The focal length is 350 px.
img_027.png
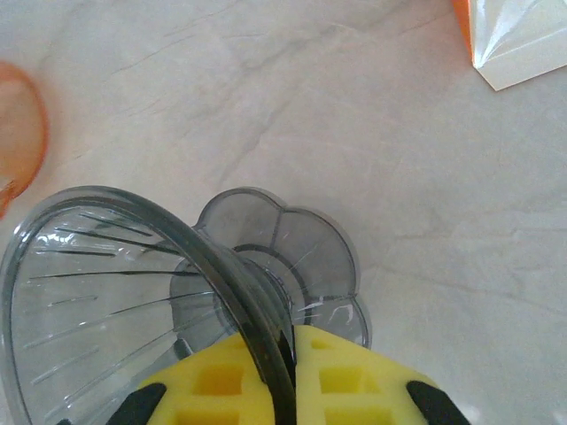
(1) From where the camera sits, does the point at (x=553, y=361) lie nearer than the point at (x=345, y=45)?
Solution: Yes.
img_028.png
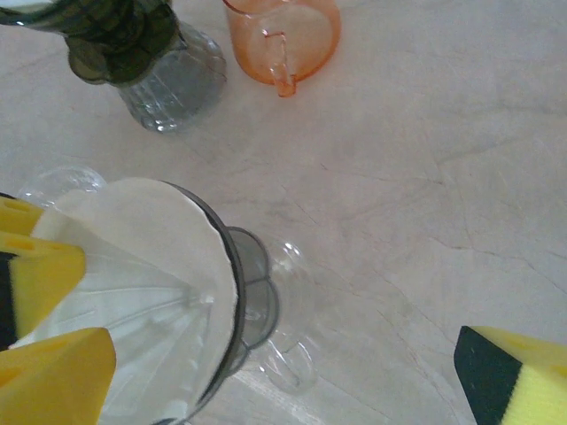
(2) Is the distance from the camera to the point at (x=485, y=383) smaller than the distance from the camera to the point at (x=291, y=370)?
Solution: Yes.
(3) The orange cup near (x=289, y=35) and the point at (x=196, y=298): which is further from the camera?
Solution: The orange cup near (x=289, y=35) is more distant.
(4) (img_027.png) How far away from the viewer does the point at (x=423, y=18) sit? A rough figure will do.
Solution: Close to 16 cm.
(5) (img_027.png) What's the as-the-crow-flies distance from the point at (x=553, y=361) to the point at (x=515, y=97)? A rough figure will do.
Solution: It's about 11 cm.
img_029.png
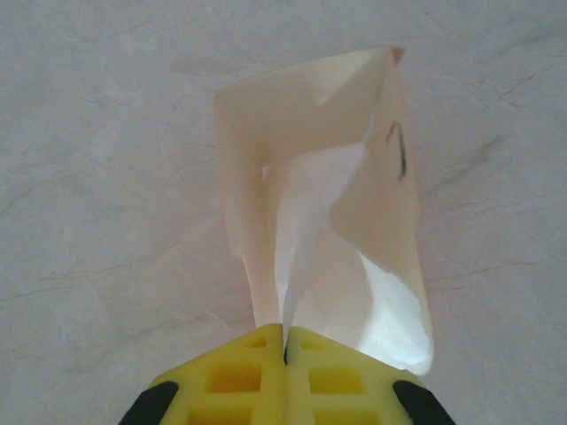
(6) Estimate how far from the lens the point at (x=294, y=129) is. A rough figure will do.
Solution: It's roughly 19 cm from the lens.
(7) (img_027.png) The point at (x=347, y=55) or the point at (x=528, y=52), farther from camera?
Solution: The point at (x=347, y=55) is further away.
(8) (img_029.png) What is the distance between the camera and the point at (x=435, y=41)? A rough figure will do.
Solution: Close to 20 cm.
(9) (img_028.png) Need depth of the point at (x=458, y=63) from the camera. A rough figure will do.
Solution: Roughly 30 cm.
